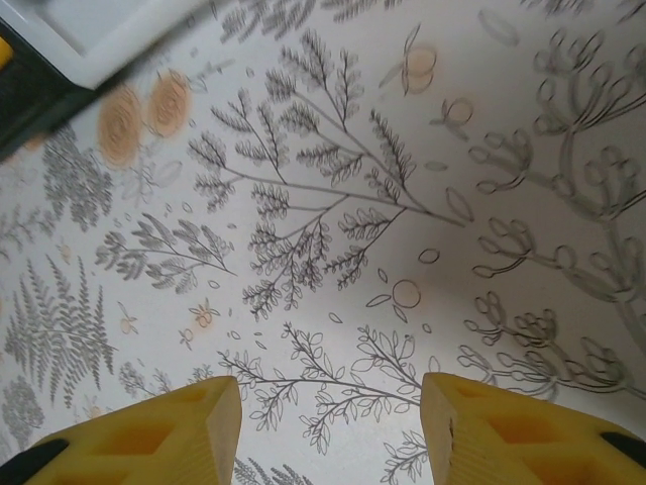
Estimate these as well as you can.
Distance from the surface at (x=543, y=341) to the surface at (x=469, y=453)? Tell me briefly.
Answer: Best guess: 50 mm.
Tell me the distance from the camera to the surface at (x=335, y=268). Tell me briefly.
Answer: Estimated at 135 mm.
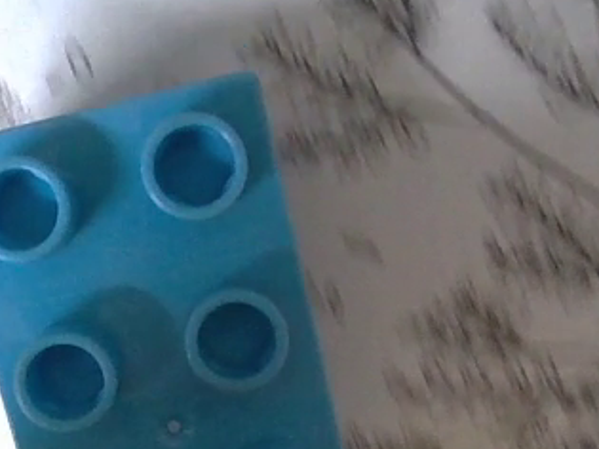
Distance from the surface at (x=423, y=351) to the surface at (x=497, y=318)? Tell me briefly.
Answer: Best guess: 10 mm.
Tell me the distance from the camera to the surface at (x=423, y=351). Tell me briefly.
Answer: Estimated at 99 mm.
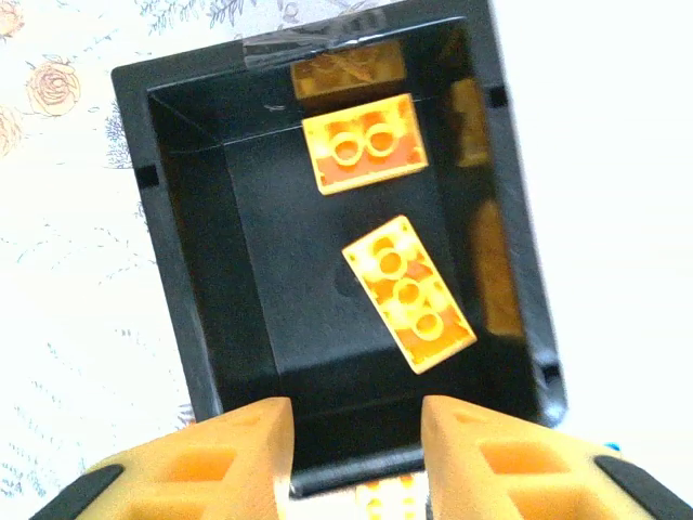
Distance from the surface at (x=231, y=392) to the surface at (x=285, y=338)? Tell me briefly.
Answer: Best guess: 66 mm.
Tell me the distance from the camera to the surface at (x=231, y=392). Tell me briefly.
Answer: Estimated at 146 mm.
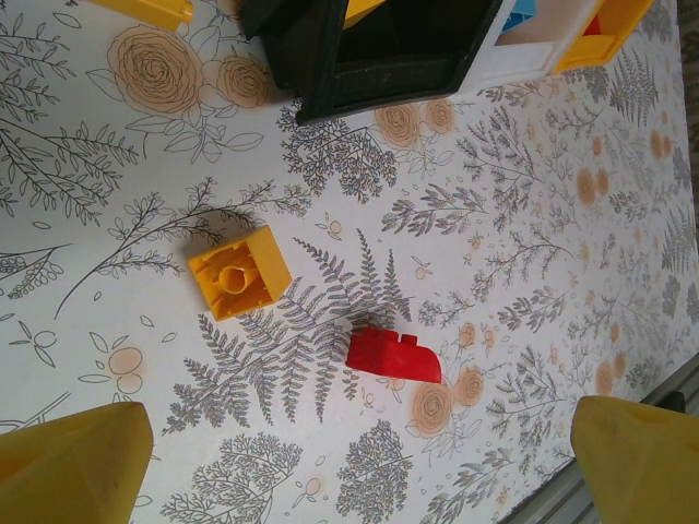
Distance from the surface at (x=335, y=420) to the surface at (x=306, y=87)? Tell me briefly.
Answer: Best guess: 177 mm.
Tell me the distance from the camera to the surface at (x=660, y=311). Tell me briefly.
Answer: Estimated at 544 mm.
